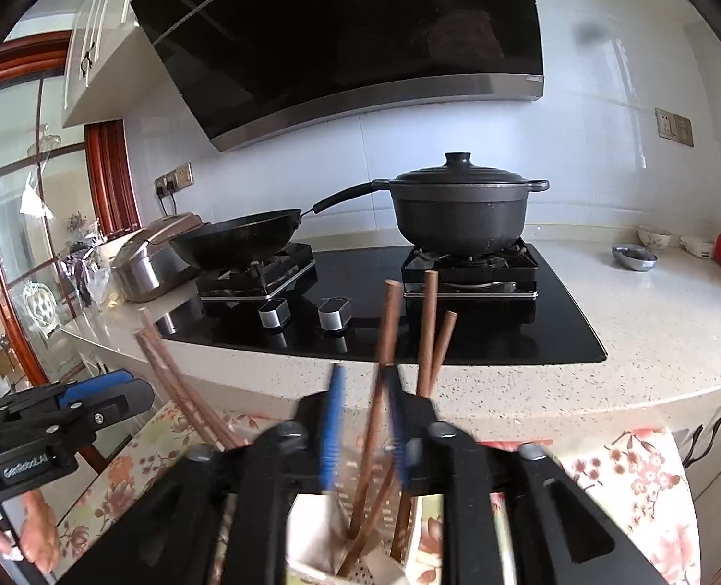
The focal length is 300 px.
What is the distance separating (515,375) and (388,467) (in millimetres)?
178

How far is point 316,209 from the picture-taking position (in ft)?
1.97

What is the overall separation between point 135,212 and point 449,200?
145.1 cm

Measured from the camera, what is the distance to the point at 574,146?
546 mm

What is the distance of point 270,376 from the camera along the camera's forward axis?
33.6 cm

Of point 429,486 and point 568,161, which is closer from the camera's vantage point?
point 429,486

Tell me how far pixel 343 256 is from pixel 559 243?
55.8 cm

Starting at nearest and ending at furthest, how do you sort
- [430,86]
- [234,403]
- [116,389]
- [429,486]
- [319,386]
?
[429,486], [116,389], [319,386], [234,403], [430,86]

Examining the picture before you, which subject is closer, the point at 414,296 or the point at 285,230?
the point at 414,296

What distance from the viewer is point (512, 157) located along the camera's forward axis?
62.3 cm

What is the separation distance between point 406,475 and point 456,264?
15.73 inches

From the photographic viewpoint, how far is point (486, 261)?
1.360 ft

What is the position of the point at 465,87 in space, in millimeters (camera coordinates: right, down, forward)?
(231, -456, 513)

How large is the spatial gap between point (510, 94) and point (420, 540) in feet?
2.59

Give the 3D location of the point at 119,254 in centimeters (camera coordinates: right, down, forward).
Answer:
(-74.7, -12.4, 68.8)

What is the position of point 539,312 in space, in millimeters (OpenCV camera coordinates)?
(245, 26, 352)

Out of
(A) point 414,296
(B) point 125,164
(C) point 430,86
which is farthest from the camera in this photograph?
(B) point 125,164

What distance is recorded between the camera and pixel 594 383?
221 millimetres

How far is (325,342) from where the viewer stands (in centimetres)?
38.6

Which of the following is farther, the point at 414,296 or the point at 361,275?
the point at 361,275

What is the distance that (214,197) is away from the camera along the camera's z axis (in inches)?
37.17

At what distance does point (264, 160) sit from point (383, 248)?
1.561 ft

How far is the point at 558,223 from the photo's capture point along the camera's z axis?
648mm
